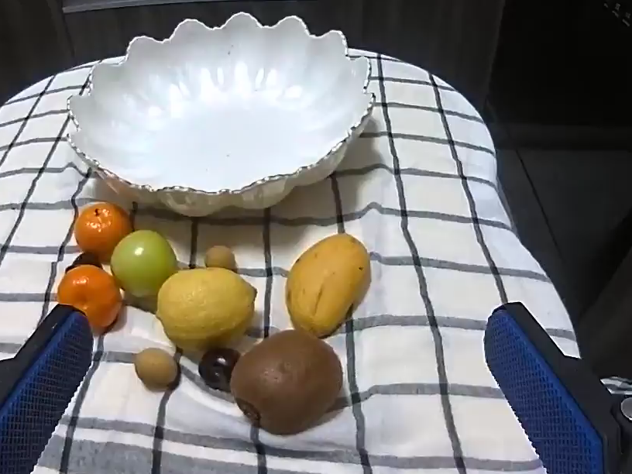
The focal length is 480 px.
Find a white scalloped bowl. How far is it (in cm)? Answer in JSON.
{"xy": [235, 115], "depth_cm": 50.1}
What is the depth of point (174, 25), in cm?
102.2
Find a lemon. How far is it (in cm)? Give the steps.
Position in the image: (204, 307)
Edge pixels: (156, 313), (253, 305)
Size in the image = √((253 − 156)² + (313 − 305)²) = 97 px
Actual size ≈ 6.2 cm
Depth = focal length × actual size / size in the image = 480 × 6.2 / 97 = 30.7 cm
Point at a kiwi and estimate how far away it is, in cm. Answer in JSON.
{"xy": [286, 380], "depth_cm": 23.9}
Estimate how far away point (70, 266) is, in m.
0.33
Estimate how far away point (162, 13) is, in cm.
100.4
